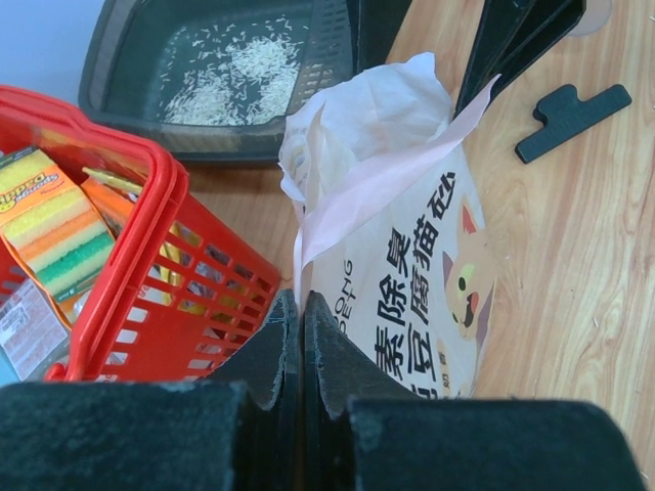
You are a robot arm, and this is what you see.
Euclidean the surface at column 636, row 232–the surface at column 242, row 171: 40.1 cm
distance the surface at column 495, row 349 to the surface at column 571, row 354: 5.7 cm
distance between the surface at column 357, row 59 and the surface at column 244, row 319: 26.1 cm
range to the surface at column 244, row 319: 41.8 cm
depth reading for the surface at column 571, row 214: 39.5 cm
